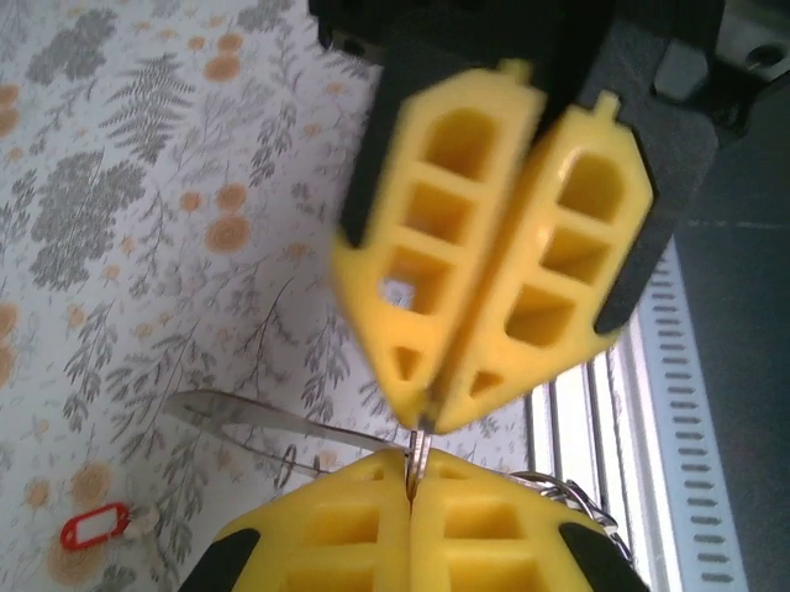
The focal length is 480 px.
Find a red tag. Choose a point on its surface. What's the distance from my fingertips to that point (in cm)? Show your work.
Where the fingertips would meet: at (408, 472), depth ≈ 9.4 cm
Red tag: at (95, 532), depth ≈ 33.0 cm
Forward = object depth − fingertip depth = 33.0 − 9.4 = 23.6 cm
Right of the fingertips ≈ -21.3 cm
Down from the fingertips ≈ 12.9 cm
Total distance = √(forward² + right² + down²) = √(23.6² + (-21.3)² + 12.9²) = 34.3 cm
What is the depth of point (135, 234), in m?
0.436
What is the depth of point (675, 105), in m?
0.079
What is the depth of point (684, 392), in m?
0.353
